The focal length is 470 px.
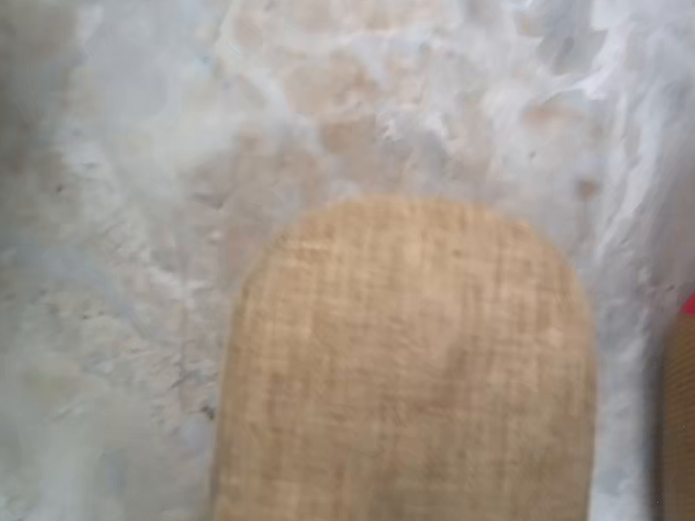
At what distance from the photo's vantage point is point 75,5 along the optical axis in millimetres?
87

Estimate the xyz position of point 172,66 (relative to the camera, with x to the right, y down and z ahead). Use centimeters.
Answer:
(-3.1, -3.1, 8.9)

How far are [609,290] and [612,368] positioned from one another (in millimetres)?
16

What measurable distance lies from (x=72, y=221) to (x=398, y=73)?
0.065 metres

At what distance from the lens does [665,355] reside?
10.0cm

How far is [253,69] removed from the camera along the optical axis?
91mm

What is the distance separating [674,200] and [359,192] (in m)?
0.068

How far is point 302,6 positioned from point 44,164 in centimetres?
5.3

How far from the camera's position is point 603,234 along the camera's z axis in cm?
9.9

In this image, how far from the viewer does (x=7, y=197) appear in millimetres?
85

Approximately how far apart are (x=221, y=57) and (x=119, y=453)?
7.1cm

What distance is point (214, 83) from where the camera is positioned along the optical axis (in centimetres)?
9.0

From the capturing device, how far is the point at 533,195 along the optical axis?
97 mm

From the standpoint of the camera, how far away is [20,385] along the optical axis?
8.5 centimetres

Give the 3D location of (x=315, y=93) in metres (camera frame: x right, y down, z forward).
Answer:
(-0.006, -0.028, 0.092)

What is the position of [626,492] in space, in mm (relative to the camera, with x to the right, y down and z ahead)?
(62, 48, 97)

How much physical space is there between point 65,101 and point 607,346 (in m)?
0.114

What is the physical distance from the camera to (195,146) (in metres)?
0.090
